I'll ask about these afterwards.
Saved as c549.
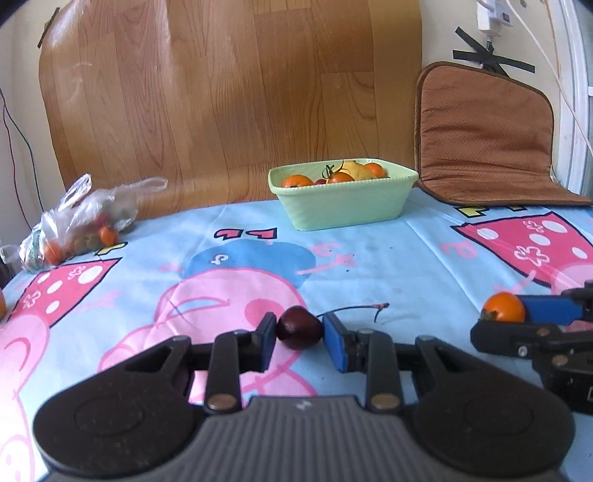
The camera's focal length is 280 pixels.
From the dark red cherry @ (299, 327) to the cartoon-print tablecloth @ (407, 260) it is 13.5cm.
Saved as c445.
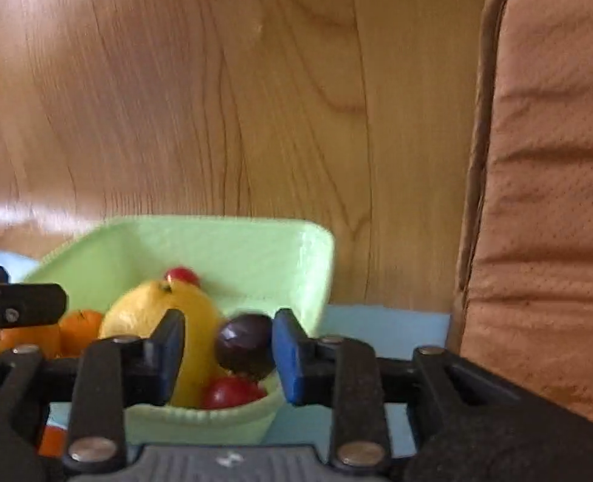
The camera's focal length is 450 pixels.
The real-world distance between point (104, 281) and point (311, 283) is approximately 14.6cm.
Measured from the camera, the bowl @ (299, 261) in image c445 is 29.1cm away.
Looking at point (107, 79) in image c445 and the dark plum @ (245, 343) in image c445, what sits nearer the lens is the dark plum @ (245, 343) in image c445.
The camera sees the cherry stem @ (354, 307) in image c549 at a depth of 18.8cm.
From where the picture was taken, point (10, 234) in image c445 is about 39.7cm away.
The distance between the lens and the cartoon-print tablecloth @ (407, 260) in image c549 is 23.2cm.
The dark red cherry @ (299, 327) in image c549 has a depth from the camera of 14.2cm.
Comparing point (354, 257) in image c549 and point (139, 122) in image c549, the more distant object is point (139, 122) in image c549.
